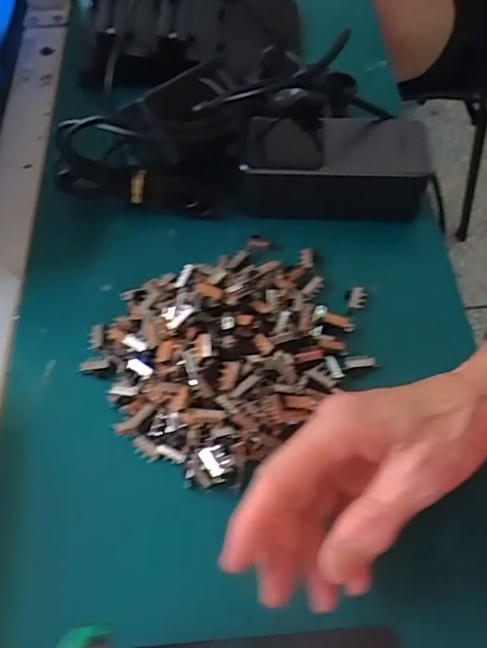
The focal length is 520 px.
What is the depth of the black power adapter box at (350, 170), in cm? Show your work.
Edges: (240, 171), (433, 171)
Real size: about 13.6 cm
Size in the image = 433 - 240 = 193 px
Depth = focal length * real size / size in the image = 520 * 13.6 / 193 = 36.6 cm
